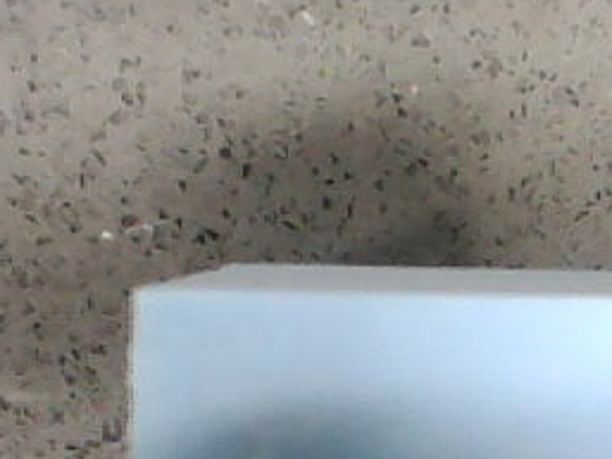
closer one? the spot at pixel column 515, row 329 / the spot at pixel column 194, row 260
The spot at pixel column 515, row 329.
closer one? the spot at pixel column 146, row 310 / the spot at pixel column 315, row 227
The spot at pixel column 146, row 310.
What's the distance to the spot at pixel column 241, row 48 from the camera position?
The spot at pixel column 241, row 48 sits about 23.5 cm away.
